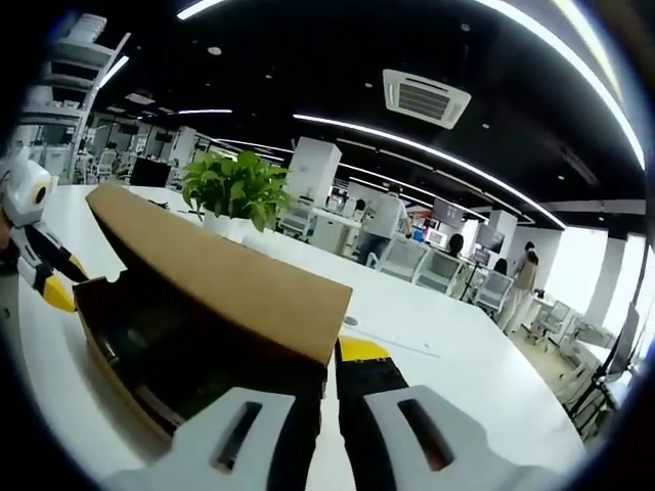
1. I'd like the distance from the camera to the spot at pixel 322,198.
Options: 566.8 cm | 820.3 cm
566.8 cm
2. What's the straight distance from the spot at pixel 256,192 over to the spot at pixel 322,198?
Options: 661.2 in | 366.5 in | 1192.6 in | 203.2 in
203.2 in
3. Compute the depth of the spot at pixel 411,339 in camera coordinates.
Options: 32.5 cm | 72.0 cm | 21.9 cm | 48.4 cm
48.4 cm
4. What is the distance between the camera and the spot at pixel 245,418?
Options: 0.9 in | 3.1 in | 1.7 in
1.7 in
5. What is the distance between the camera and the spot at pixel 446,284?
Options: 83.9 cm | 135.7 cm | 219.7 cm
219.7 cm
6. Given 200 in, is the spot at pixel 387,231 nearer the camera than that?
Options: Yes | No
Yes
